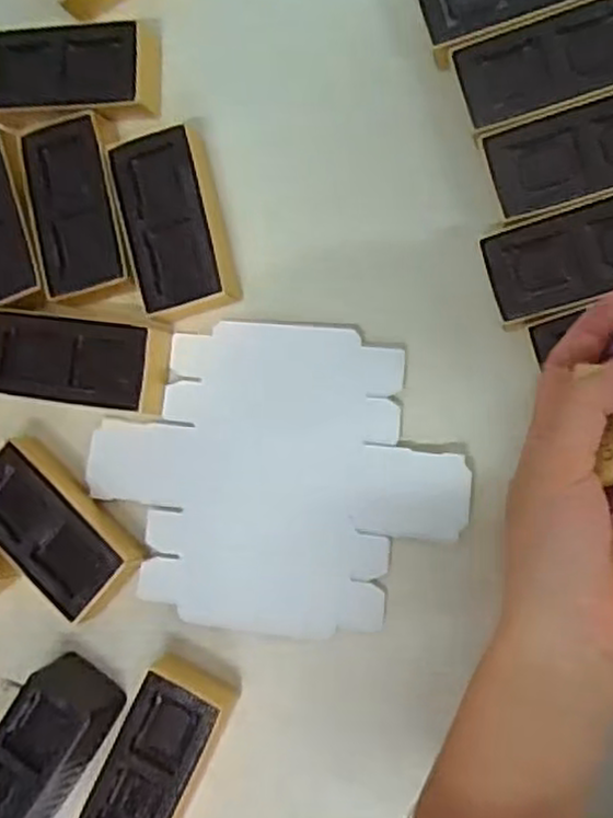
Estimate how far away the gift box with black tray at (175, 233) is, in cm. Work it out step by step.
Opposite edges: (150, 133), (195, 313)
True size ≈ 11.8 cm
Size in the image = √((195 - 150)² + (313 - 133)²) = 186 px
Focal length ≈ 790 px
Distance from the camera = focal length × true size / size in the image = 790 × 11.8 / 186 = 50.1 cm
